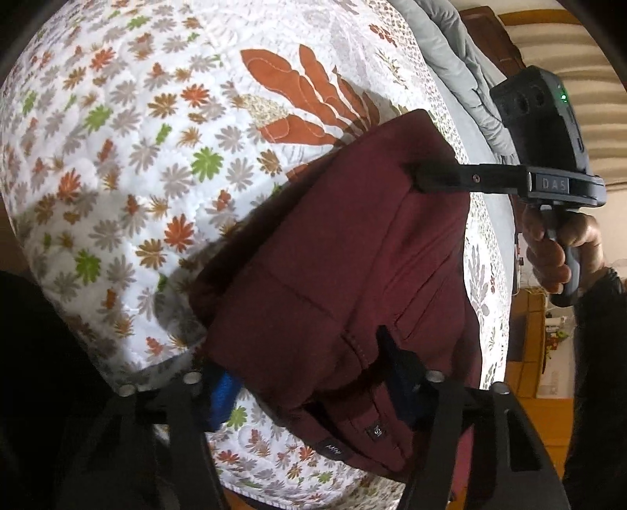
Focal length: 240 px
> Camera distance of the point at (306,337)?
3.1in.
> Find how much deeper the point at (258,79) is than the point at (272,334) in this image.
0.8in.
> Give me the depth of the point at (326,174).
4.1in.
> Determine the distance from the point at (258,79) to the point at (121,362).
5.8in.
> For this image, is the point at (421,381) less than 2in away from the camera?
No.
